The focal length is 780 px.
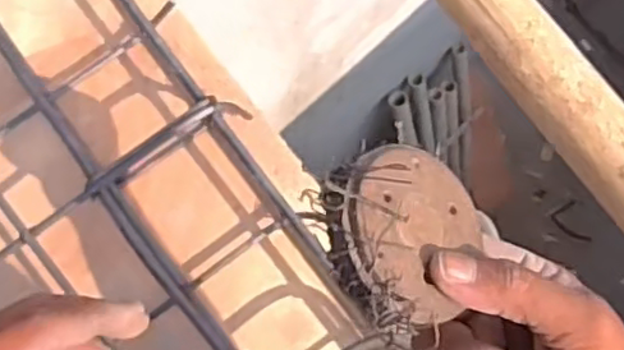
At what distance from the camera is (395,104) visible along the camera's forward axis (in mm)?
2708

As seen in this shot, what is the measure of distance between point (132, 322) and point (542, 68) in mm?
324

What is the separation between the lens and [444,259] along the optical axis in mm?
288

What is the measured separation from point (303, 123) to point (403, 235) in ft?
6.432

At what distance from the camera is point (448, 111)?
2.943m

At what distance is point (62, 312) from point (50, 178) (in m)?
0.352

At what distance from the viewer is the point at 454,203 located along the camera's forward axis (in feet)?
1.025

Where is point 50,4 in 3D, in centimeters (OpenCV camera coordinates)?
(-22.9, -15.0, 68.1)

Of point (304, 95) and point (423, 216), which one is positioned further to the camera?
point (304, 95)

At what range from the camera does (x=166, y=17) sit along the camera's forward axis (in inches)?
25.82

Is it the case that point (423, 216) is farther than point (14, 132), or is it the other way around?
point (14, 132)

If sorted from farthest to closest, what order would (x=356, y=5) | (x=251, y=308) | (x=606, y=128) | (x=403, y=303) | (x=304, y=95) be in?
(x=304, y=95)
(x=356, y=5)
(x=251, y=308)
(x=606, y=128)
(x=403, y=303)

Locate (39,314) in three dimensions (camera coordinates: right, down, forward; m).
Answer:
(-0.114, 0.058, 0.326)

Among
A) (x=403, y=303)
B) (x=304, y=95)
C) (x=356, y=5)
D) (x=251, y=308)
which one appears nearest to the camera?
(x=403, y=303)

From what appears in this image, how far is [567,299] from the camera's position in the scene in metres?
0.285

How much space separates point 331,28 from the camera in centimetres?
167.0

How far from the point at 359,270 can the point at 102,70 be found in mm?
446

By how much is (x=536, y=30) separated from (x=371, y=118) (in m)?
2.176

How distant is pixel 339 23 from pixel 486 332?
1.388 m

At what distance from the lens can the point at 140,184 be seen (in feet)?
2.132

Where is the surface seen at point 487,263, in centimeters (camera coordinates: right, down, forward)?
(6.5, 3.3, 28.9)

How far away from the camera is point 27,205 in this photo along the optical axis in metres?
0.640

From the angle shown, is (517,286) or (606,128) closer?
(517,286)
